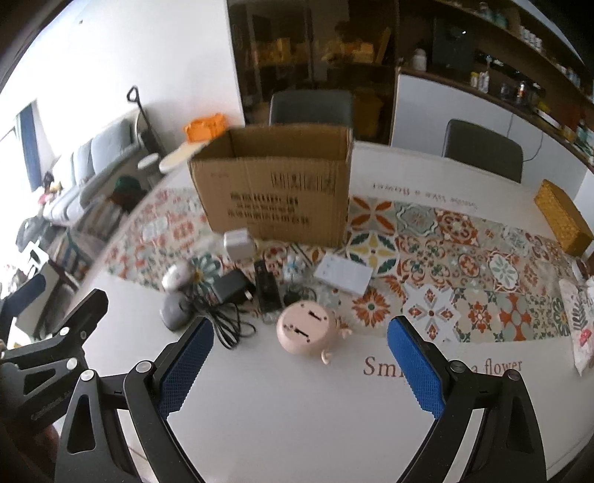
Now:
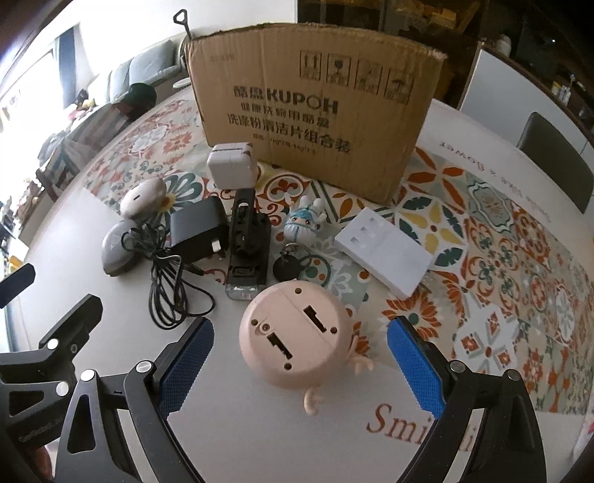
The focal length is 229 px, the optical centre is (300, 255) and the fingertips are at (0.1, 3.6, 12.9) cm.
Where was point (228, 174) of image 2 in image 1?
[239, 251]
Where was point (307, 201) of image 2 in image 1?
[292, 258]
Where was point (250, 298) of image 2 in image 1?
[275, 318]
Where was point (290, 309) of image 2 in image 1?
[301, 314]
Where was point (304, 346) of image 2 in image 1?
[313, 329]
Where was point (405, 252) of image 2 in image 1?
[356, 272]
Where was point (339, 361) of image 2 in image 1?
[333, 332]
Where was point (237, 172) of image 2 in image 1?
[245, 249]
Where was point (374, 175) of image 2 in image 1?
[326, 233]
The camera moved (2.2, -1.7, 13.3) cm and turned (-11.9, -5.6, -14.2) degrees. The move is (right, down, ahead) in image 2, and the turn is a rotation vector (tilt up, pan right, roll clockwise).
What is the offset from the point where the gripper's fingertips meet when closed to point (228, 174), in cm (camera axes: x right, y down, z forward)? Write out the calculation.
Match in image 1: (239, 251)
Lens distortion: too large to triangulate
Depth: about 20.3 cm
Right of the camera: about -7.0 cm
Down from the camera: about -7.8 cm
From the fingertips = (right, down, depth) - fingertips = (-7.0, -7.8, 20.3) - (0.1, 3.6, 12.9) = (-7.1, -11.4, 7.4) cm
Is that point where the fingertips would close? no
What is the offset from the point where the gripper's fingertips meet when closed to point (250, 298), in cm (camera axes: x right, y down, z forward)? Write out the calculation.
Match in image 1: (275, 318)
Lens distortion: small
Corrected for the turn = (275, 318) rotated by (11.9, 5.6, 14.2) degrees = (289, 264)
Disparity in x = 289 - 250 = 39 px
Pixels from centre = 289 - 300 = -11 px
Depth = (focal length * move right - pixels from centre * move ahead) / disparity = (229 * 2.2 - (-11) * 13.3) / 39 = (503.8 - (-146.3)) / 39 = 650.1 / 39 = 16.7 cm
Right of the camera: about -3.8 cm
Down from the camera: about 3.2 cm
From the fingertips = (right, down, depth) - fingertips = (-3.8, 3.2, 16.7) - (0.1, 3.6, 12.9) = (-3.9, -0.4, 3.8) cm
Is that point where the fingertips would close? no
